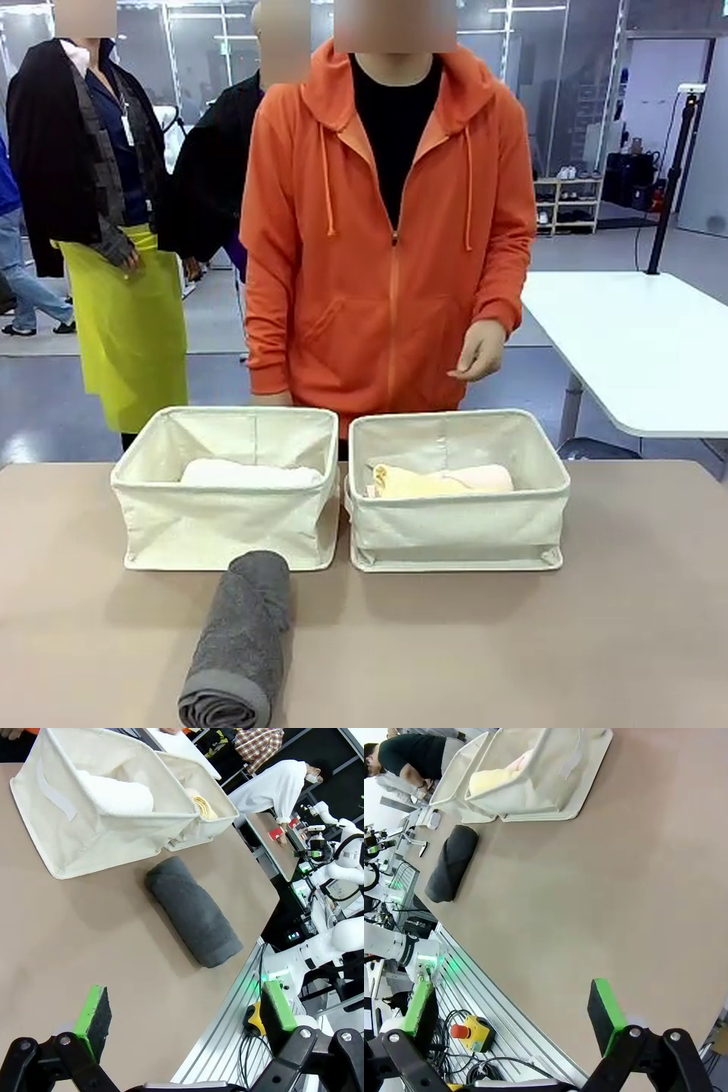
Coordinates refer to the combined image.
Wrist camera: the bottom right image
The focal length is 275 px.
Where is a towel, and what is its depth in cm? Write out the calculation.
Pixel: (450, 862)
Edges: (435, 902), (468, 826)
Size in pixels = sqrt((468 - 435)^2 + (902 - 826)^2) = 83 px
Physical size: about 22.8 cm
Depth = focal length * physical size / size in pixels = 275 * 22.8 / 83 = 75.5 cm
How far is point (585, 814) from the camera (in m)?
0.428
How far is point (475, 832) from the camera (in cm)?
77.2
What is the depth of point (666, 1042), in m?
0.084
